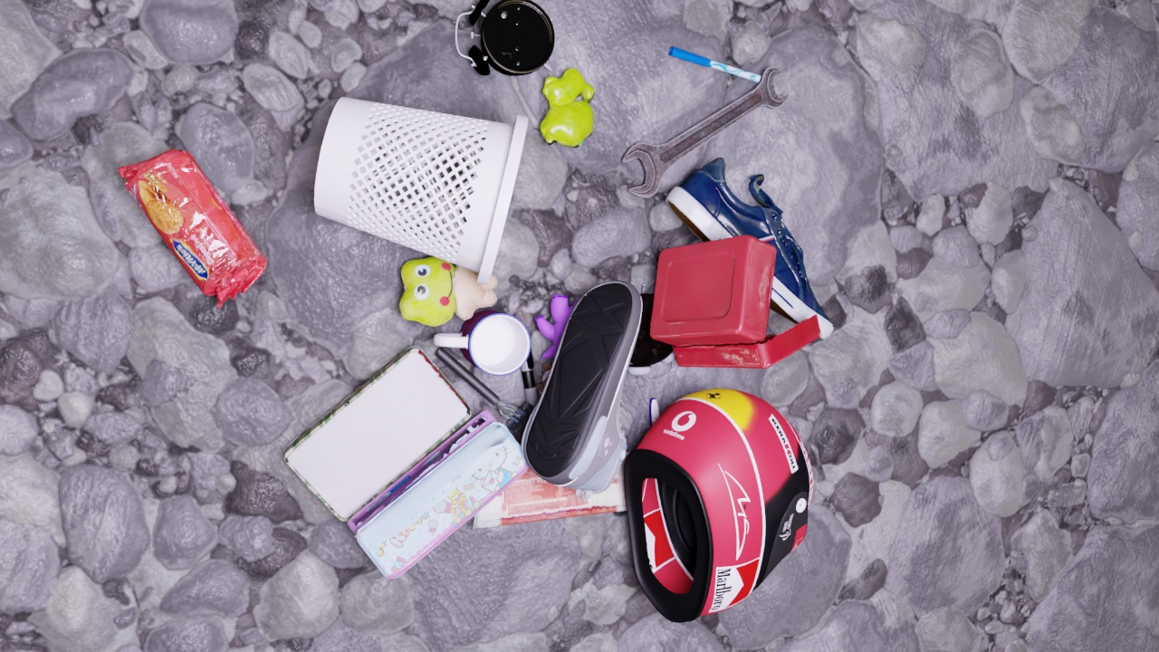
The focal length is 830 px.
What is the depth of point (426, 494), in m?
0.947
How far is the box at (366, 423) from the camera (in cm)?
99.9
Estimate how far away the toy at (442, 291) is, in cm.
100.0
